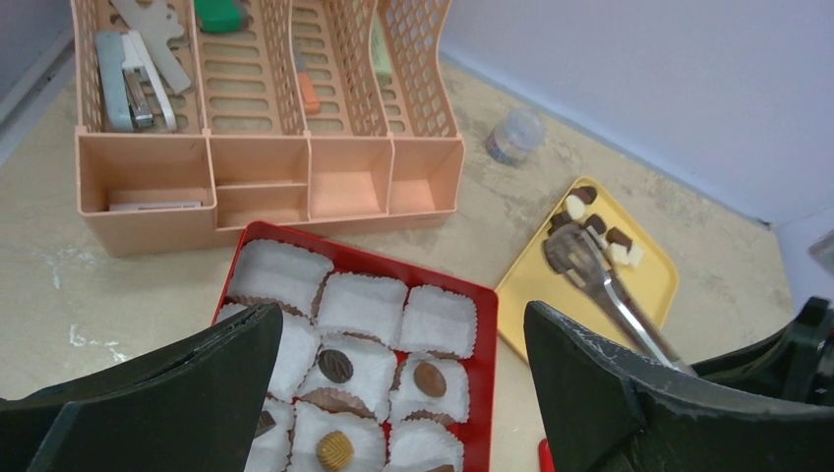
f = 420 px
Q: To place the tan ridged chocolate at pixel column 334, row 449 at the brown chocolate at pixel column 334, row 363, would a person move it down or up in the picture?
A: Up
Q: The brown chocolate at pixel column 334, row 363 stays where it is. Does the yellow plastic tray at pixel column 531, row 282 need to be moved left or right to reach it?
A: Left
Q: Tell me: right or left, which direction moves the gripper away from the tan ridged chocolate at pixel column 334, row 449?
A: Right
Q: Is the yellow plastic tray at pixel column 531, row 282 a place that the tan ridged chocolate at pixel column 334, row 449 reaches by moving closer to the camera or farther from the camera?
A: Farther
Q: On screen, relative to the yellow plastic tray at pixel column 531, row 282, is the tan ridged chocolate at pixel column 334, row 449 up or down?
A: Down
